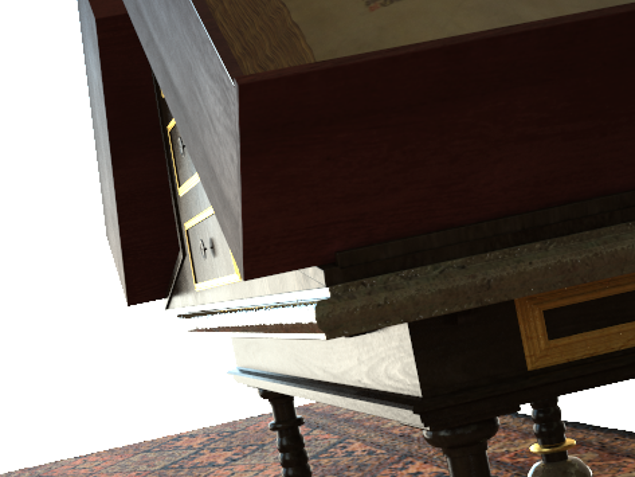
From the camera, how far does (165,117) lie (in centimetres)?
235

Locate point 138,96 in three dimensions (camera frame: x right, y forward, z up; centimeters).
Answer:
(-37, 248, 29)

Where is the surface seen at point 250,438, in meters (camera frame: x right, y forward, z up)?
(-0.52, 9.19, -1.56)

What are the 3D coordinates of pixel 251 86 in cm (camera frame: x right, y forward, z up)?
(-7, 124, 15)

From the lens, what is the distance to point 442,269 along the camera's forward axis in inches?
56.6

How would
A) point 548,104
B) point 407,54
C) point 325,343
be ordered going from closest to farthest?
1. point 407,54
2. point 548,104
3. point 325,343

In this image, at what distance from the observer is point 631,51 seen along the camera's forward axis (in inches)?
54.5

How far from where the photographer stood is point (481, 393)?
5.09 ft

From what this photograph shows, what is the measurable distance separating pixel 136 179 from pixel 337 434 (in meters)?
6.09

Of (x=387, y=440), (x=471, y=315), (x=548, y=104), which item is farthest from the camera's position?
(x=387, y=440)

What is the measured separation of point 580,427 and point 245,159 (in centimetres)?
593

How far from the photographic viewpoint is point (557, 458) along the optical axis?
2.90 m

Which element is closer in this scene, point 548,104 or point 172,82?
point 548,104

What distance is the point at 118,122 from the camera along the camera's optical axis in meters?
2.50

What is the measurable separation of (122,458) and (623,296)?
825 cm

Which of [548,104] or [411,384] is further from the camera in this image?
[411,384]

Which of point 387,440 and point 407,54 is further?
point 387,440

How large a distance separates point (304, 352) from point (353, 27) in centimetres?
91

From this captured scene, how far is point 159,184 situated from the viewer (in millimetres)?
2654

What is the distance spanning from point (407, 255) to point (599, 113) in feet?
0.88

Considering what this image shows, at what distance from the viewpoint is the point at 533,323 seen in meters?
1.60

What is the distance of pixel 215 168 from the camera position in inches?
56.7

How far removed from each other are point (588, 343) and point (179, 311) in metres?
1.26
